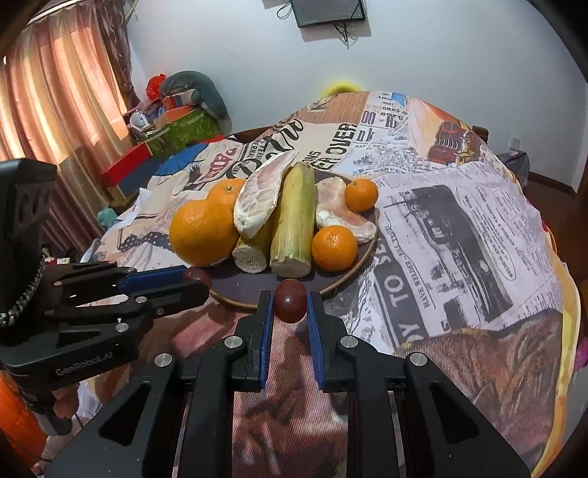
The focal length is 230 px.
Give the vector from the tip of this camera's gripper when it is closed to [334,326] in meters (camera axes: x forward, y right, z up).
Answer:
(-0.038, 0.019, 0.002)

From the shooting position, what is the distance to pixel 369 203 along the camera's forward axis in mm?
203

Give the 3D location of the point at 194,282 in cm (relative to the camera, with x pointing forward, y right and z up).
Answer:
(13.8, -6.0, -2.5)

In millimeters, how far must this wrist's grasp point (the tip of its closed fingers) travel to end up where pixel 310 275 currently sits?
65

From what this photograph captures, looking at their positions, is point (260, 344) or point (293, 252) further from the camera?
point (293, 252)

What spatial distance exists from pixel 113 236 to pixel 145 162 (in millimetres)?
809

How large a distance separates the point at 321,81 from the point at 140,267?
1.443 metres

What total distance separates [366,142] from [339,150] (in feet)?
0.205

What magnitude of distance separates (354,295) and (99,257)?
43.1 centimetres

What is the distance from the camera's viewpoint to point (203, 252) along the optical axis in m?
0.192

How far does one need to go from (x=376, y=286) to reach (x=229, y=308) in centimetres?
12.3

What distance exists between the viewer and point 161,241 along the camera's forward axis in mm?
268

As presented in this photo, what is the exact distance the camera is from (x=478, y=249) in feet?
0.551

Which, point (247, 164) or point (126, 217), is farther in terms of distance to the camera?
point (126, 217)

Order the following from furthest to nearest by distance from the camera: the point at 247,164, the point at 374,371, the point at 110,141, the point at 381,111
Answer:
the point at 110,141
the point at 381,111
the point at 247,164
the point at 374,371

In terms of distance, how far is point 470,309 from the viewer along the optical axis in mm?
133

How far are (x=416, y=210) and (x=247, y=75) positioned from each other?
5.204 ft

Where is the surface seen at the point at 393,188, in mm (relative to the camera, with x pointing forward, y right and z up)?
(243, 124, 65)

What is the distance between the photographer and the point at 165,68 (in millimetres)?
1287

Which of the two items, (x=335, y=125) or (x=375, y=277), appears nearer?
(x=375, y=277)

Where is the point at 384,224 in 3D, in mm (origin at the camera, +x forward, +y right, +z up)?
(212, 97, 19)

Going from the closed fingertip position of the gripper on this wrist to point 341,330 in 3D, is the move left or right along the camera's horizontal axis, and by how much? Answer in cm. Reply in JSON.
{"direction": "right", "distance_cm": 2.2}

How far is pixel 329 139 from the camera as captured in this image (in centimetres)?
44.4

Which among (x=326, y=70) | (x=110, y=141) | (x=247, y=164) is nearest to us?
(x=247, y=164)

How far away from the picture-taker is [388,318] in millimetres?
147

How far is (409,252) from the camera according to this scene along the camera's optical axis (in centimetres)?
18.2

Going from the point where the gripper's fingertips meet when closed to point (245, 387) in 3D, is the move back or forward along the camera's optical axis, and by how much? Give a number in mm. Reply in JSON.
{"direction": "back", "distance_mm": 64}
